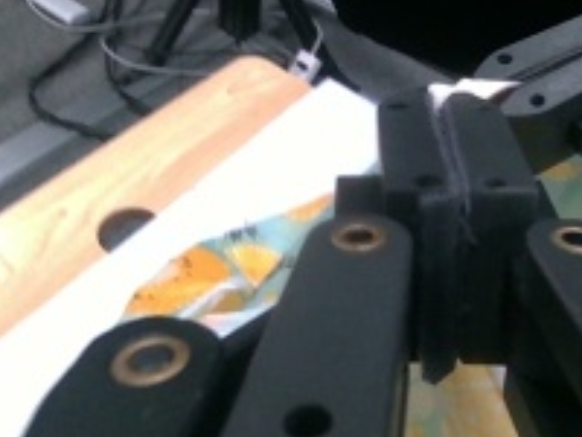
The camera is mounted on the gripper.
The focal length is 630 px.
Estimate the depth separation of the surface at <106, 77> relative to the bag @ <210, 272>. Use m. 1.05 metres.
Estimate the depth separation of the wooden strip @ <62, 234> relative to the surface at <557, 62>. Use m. 0.37 metres.
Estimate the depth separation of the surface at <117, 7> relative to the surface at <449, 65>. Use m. 0.23 metres.
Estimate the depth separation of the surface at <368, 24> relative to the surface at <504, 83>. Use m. 1.34 metres.
